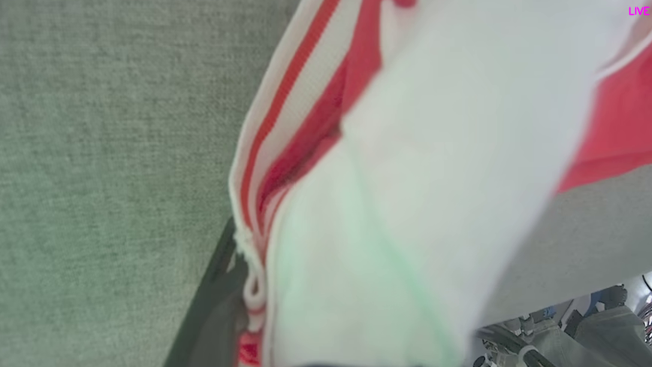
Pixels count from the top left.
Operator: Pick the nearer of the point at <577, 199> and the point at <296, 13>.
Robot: the point at <296, 13>
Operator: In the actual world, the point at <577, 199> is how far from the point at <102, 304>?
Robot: 20 cm
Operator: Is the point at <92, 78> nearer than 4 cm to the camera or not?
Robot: nope
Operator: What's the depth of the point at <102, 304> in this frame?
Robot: 10 cm
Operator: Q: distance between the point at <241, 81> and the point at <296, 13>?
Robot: 2 cm
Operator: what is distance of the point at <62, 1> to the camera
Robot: 6 cm
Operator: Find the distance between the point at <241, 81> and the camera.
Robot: 8 cm
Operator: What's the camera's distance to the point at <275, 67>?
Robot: 8 cm
